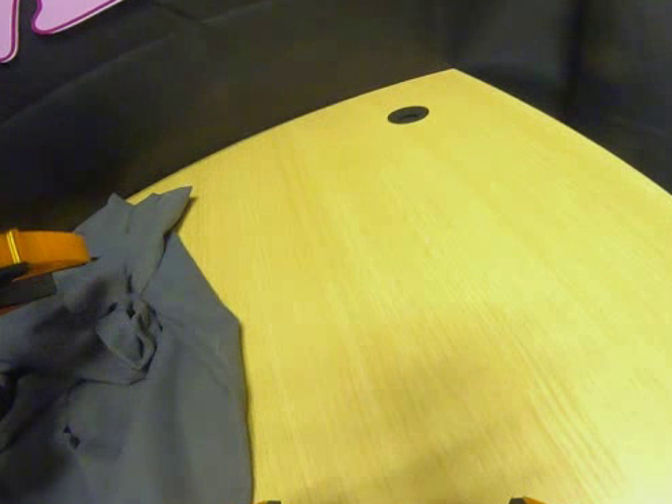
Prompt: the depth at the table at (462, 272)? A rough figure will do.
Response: 31 centimeters.

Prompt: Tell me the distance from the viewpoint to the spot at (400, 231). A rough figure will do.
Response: 37 centimeters.

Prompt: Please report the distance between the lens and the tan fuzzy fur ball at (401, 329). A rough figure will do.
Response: I can't answer that: there isn't a tan fuzzy fur ball in the photo.

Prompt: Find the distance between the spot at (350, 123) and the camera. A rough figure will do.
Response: 58 centimeters.

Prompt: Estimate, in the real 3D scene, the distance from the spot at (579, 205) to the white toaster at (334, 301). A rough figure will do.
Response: I can't answer that: there isn't a white toaster in the photo.

